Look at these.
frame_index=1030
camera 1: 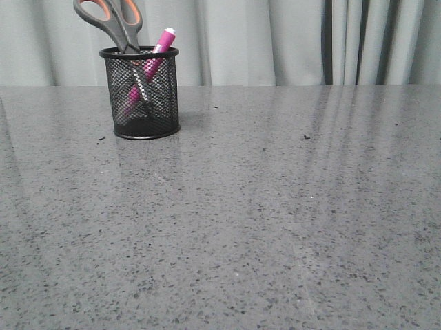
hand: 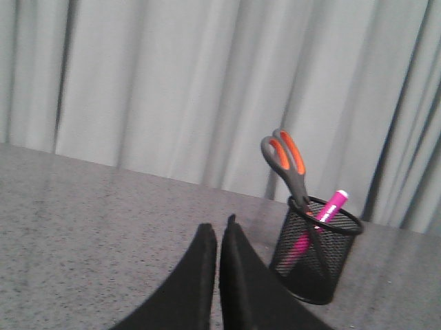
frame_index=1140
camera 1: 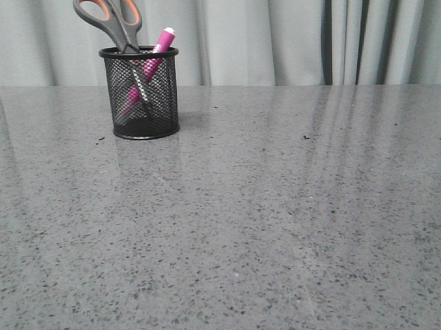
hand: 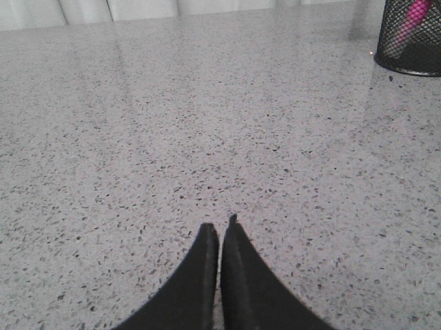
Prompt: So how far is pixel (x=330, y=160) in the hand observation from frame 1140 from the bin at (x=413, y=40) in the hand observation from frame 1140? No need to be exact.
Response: 17 centimetres

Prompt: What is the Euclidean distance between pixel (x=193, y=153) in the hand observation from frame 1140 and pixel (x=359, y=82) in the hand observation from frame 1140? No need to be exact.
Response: Roughly 17 centimetres in a straight line.

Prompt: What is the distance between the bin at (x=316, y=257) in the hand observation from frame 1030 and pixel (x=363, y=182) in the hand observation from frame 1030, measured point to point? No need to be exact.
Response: ~41 centimetres

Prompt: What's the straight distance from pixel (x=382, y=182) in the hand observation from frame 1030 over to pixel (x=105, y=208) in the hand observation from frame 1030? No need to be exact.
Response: roughly 57 centimetres

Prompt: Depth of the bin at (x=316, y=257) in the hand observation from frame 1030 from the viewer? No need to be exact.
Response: The camera is 39 centimetres from the bin at (x=316, y=257) in the hand observation from frame 1030.

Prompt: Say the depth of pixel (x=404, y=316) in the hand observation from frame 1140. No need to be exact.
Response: That's 13 centimetres.

